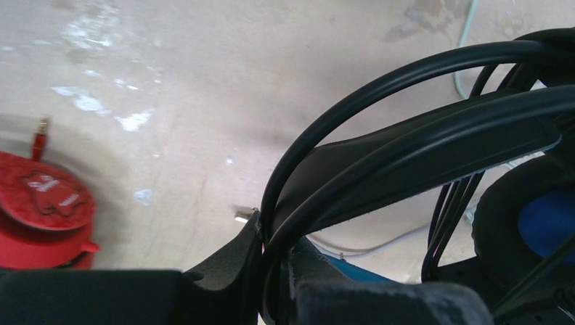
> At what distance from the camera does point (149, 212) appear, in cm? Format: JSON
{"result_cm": 29.5}
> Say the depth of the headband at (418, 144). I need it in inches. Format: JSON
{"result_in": 3.3}
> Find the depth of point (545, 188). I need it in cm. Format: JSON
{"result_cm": 17.9}
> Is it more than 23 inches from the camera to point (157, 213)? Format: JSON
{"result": false}
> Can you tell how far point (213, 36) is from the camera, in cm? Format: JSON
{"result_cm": 25.8}
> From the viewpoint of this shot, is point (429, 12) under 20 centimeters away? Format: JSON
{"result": false}
